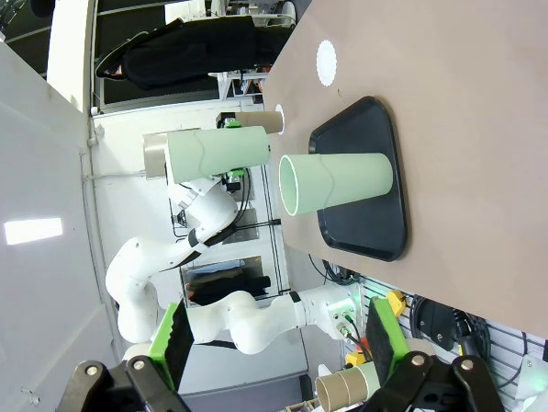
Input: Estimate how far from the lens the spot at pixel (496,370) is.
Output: About 1.5 feet
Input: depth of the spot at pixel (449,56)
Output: About 1.1 feet
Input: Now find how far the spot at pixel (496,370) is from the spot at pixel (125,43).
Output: About 9.1 feet
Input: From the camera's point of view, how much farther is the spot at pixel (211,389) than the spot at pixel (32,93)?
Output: About 6.5 feet
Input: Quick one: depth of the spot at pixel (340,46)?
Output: About 1.9 feet
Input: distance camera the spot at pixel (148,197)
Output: About 13.3 feet
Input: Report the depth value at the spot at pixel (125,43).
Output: About 7.2 feet
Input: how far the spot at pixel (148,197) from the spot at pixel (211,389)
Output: About 9.5 feet
